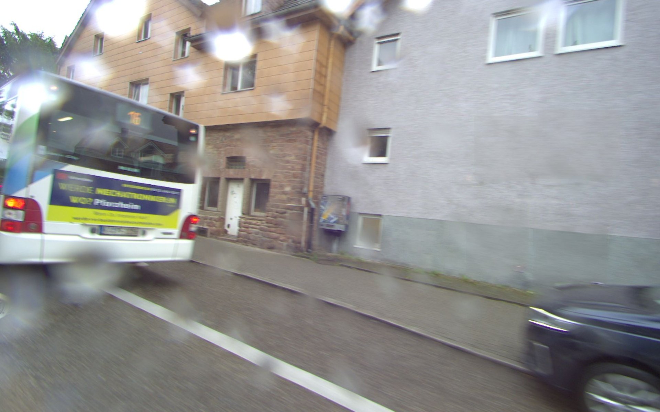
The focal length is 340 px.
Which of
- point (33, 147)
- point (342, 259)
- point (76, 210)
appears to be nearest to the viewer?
point (33, 147)

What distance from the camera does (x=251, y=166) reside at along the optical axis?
36.4 feet

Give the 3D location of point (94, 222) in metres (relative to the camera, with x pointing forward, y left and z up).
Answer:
(4.62, 3.24, -0.09)

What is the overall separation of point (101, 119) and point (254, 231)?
6.43 meters

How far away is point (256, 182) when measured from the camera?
1125cm

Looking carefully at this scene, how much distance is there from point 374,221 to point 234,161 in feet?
17.4

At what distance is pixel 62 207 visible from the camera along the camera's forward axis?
14.2 feet

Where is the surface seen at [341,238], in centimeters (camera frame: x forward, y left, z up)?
(1073, -30, -70)

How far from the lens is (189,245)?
18.8 feet

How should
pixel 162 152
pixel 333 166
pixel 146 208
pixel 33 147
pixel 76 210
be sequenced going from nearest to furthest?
1. pixel 33 147
2. pixel 76 210
3. pixel 146 208
4. pixel 162 152
5. pixel 333 166

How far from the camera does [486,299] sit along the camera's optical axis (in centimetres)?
707

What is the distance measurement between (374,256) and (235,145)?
5912 mm

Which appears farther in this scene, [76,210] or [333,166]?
[333,166]

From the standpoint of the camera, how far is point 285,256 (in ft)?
32.3

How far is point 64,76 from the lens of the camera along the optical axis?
4213mm

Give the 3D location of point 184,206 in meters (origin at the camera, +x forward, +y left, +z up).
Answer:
(5.60, 2.43, 0.13)

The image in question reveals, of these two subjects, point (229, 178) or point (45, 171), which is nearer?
point (45, 171)

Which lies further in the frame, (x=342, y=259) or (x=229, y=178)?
(x=229, y=178)

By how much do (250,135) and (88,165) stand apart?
7.02 meters

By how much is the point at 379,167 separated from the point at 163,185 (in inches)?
253

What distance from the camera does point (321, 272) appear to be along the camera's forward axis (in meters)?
8.12

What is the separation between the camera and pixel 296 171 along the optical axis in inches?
398

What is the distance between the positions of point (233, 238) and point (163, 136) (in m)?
6.71
